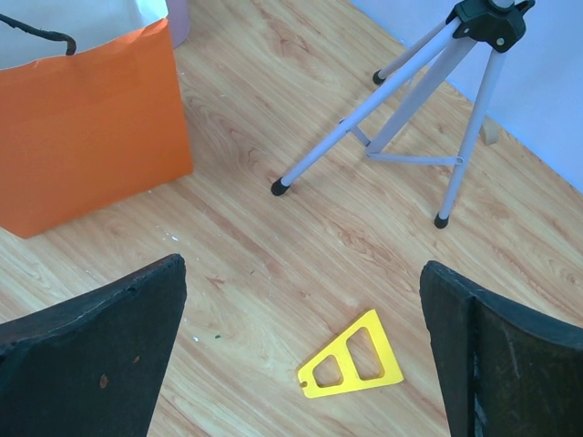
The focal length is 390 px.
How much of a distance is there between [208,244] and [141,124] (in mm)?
187

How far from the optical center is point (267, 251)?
0.52 meters

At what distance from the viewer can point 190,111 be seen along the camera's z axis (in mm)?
555

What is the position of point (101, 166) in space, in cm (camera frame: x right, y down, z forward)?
(-18.9, -5.2, 40.3)

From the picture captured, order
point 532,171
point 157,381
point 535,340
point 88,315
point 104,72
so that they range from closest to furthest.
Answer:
point 535,340 < point 88,315 < point 157,381 < point 104,72 < point 532,171

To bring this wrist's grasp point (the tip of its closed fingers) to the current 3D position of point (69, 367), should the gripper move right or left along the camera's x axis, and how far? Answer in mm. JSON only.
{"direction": "left", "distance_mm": 50}

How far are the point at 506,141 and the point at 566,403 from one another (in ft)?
2.25

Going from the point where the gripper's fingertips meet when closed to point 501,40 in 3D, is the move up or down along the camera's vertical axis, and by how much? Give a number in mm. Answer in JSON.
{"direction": "up", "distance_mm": 163}

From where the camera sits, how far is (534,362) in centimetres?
6.6

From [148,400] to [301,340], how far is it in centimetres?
39.1

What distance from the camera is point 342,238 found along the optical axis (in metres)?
0.54

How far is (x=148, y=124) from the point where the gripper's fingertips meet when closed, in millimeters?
282

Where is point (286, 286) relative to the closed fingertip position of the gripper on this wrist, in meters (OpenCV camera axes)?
(-0.010, 0.071, 0.360)

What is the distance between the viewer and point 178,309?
0.14m

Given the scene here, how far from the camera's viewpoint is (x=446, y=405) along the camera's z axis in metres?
0.12

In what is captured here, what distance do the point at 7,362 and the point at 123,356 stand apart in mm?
39

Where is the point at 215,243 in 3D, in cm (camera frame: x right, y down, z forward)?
(-9.7, 3.2, 51.0)

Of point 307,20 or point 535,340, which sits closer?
point 535,340

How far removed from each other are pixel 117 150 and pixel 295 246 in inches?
9.65

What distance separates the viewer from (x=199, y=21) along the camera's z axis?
23.57 inches

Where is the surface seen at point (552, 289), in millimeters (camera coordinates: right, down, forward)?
(406, 110, 578)

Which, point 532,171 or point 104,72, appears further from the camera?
point 532,171

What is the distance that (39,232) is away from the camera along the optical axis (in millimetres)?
475

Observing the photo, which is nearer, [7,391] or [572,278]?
[7,391]

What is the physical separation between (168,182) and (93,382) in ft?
1.48

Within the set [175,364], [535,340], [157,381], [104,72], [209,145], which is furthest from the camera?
[209,145]

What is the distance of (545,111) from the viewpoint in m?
0.58
